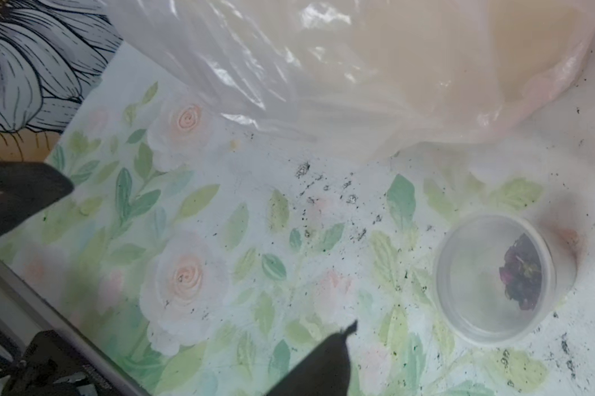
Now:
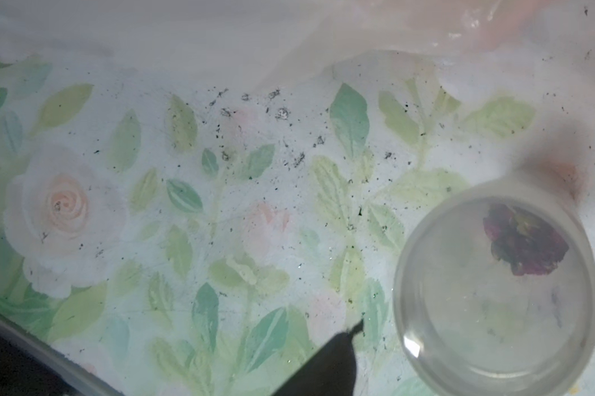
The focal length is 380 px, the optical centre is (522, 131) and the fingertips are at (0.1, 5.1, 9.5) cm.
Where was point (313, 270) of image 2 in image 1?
[366, 326]
